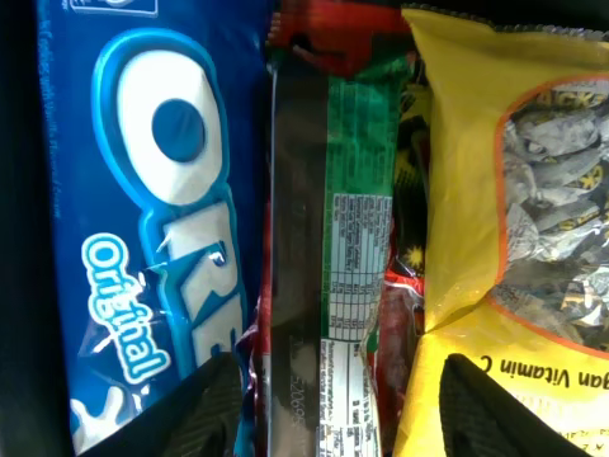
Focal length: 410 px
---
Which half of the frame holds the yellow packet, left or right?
Right
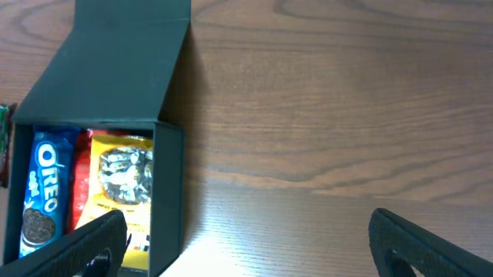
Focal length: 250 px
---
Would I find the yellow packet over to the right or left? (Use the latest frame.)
Left
